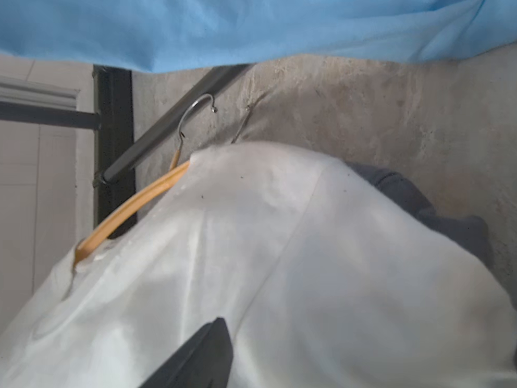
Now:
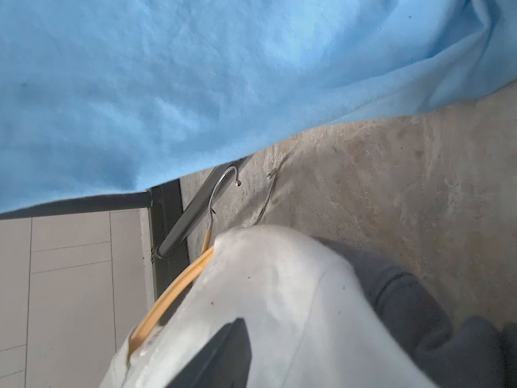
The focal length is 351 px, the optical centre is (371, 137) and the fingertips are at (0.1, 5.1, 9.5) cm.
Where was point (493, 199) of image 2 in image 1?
[460, 147]
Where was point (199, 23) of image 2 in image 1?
out of view
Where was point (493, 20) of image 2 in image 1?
out of view
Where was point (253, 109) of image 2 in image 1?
[267, 23]
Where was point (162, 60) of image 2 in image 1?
out of view
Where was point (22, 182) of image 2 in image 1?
[50, 36]
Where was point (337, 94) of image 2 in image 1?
[350, 23]
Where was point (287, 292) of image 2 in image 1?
[285, 186]
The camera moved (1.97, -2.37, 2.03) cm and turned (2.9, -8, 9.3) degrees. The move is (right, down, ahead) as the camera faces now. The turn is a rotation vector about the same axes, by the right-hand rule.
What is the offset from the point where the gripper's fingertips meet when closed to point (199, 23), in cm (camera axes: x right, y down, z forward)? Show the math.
Same point in image 1: out of view, so can't triangulate
Estimated depth ~ 14.5 cm
Right of the camera ~ -7.1 cm
Down from the camera ~ -4.4 cm
From the fingertips = (right, down, depth) - fingertips = (-7.1, -4.4, 14.5) - (0.1, 5.1, 9.5) = (-7.2, -9.5, 5.0) cm
Between the fingers? no
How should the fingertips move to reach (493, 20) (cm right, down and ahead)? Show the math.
Same point in image 1: out of view, so can't triangulate
Estimated depth ~ 15.9 cm
Right of the camera ~ 5.5 cm
Down from the camera ~ -5.0 cm
From the fingertips = (right, down, depth) - fingertips = (5.5, -5.0, 15.9) - (0.1, 5.1, 9.5) = (5.4, -10.1, 6.4) cm
Between the fingers? no
